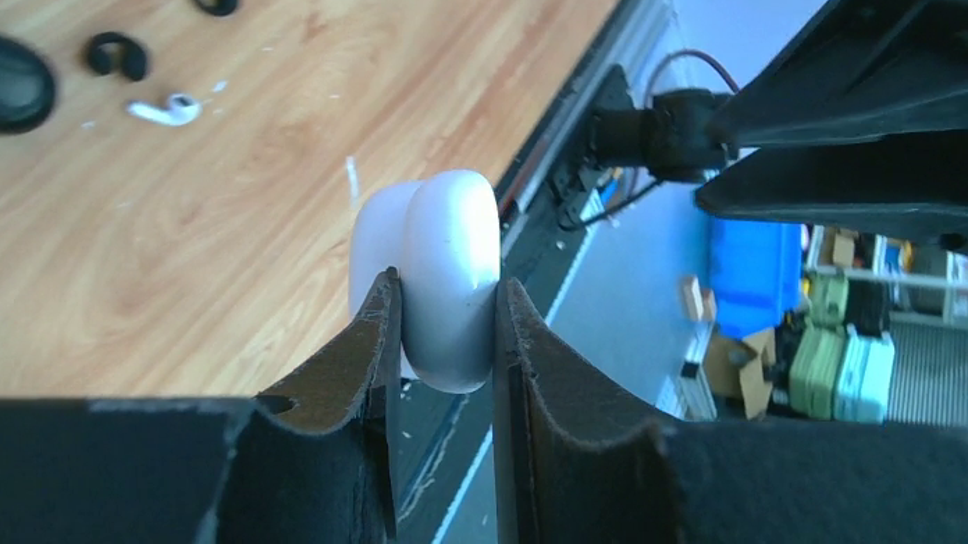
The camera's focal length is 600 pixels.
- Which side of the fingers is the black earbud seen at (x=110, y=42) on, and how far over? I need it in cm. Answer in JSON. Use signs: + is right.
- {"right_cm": -16.0}
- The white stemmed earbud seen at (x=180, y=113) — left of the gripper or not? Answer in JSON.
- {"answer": true}
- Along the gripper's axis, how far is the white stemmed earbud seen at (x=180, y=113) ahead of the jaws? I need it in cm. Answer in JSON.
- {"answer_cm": 14.6}
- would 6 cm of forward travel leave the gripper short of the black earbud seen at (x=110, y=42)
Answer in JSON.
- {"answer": true}
